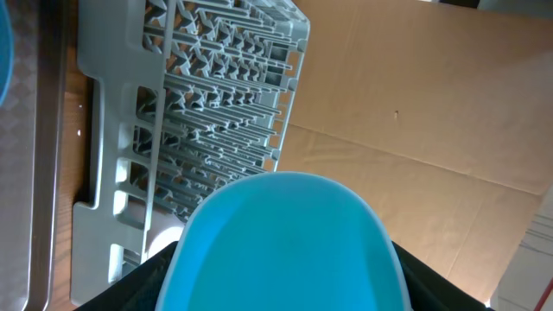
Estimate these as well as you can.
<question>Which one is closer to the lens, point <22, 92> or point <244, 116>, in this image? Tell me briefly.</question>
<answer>Point <22, 92>, it seems.</answer>
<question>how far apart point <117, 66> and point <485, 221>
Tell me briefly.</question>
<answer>Close to 37.3 inches.</answer>
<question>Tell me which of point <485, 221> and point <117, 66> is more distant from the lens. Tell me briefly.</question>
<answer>Farther: point <485, 221></answer>
